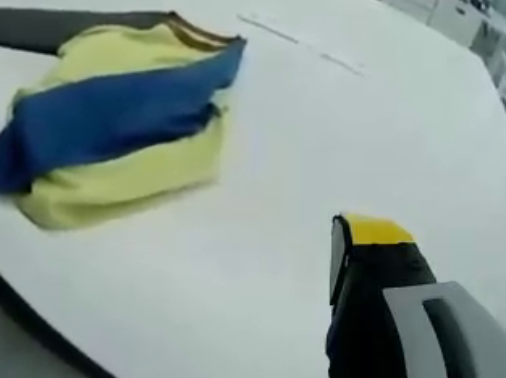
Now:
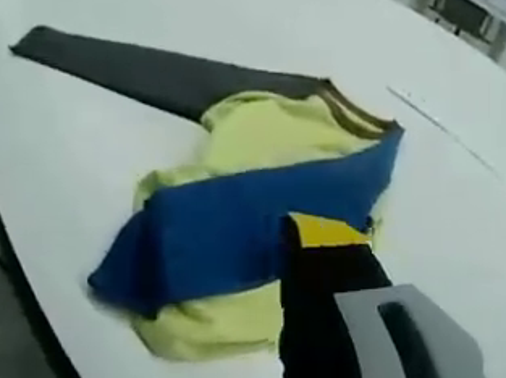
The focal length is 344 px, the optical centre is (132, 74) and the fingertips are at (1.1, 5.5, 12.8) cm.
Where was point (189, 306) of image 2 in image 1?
[55, 175]
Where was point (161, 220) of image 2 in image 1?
[24, 117]
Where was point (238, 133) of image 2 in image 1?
[86, 55]
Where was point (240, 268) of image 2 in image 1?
[95, 146]
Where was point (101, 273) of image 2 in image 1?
out of view
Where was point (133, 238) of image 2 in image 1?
[6, 136]
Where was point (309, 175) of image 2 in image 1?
[150, 79]
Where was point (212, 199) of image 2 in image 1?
[65, 99]
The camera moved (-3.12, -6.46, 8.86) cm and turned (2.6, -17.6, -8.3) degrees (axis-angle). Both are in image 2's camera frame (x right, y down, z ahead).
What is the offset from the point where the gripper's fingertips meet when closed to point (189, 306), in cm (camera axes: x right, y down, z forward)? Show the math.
Same point in image 1: (55, 175)
Lens distortion: too large to triangulate
Depth ≈ 19.2 cm
Right of the camera ≈ 3.9 cm
Down from the camera ≈ 15.7 cm
From the fingertips = (right, down, depth) − fingertips = (3.9, 15.7, 19.2) − (1.1, 5.5, 12.8) = (2.8, 10.2, 6.4) cm
Is that point where the fingertips would close? no
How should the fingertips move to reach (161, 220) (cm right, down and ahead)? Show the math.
Same point in image 1: (24, 117)
Lens distortion: too large to triangulate
Depth ≈ 24.6 cm
Right of the camera ≈ 2.2 cm
Down from the camera ≈ 11.2 cm
From the fingertips = (right, down, depth) − fingertips = (2.2, 11.2, 24.6) − (1.1, 5.5, 12.8) = (1.1, 5.7, 11.8) cm
Is that point where the fingertips would close? no
